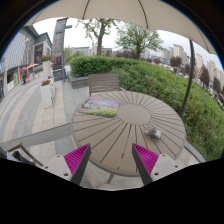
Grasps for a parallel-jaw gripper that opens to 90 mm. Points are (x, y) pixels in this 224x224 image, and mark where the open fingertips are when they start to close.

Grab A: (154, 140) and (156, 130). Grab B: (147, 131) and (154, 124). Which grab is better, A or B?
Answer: A

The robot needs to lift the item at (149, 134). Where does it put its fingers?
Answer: [[153, 140], [161, 134]]

